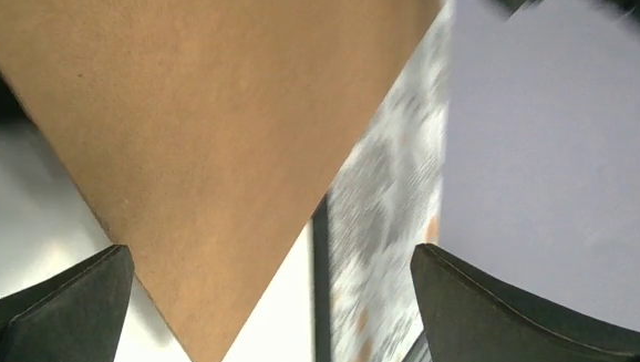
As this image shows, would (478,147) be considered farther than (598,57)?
Yes

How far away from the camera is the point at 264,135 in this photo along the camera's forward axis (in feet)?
0.80

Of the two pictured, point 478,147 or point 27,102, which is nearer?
point 27,102

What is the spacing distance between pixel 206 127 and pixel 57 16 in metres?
0.08

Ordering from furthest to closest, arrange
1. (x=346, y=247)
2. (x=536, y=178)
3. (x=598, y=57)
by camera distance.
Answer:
(x=536, y=178) > (x=598, y=57) > (x=346, y=247)

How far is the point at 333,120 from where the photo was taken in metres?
0.31

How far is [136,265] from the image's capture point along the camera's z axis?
17.7 cm

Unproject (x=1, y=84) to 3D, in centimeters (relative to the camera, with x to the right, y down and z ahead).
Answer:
(-9.4, -2.8, 13.2)

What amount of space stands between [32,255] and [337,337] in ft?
0.87

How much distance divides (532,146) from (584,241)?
0.12 m

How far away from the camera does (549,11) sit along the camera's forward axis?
0.51 metres

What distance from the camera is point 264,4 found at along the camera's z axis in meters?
0.23

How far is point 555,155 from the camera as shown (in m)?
0.55

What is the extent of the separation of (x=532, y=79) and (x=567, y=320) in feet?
1.65

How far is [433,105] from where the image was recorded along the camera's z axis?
0.48 metres

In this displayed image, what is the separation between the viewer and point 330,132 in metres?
0.31

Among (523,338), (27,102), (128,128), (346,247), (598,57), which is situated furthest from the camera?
(598,57)

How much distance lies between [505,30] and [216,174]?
0.43 metres

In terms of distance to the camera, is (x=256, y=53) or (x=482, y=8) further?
(x=482, y=8)

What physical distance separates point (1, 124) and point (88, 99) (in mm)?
28

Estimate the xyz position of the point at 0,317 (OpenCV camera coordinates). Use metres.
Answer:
(-0.058, 0.025, 0.080)

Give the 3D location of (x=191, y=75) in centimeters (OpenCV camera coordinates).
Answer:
(-5.4, -4.3, 19.3)

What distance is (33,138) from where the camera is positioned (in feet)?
0.47
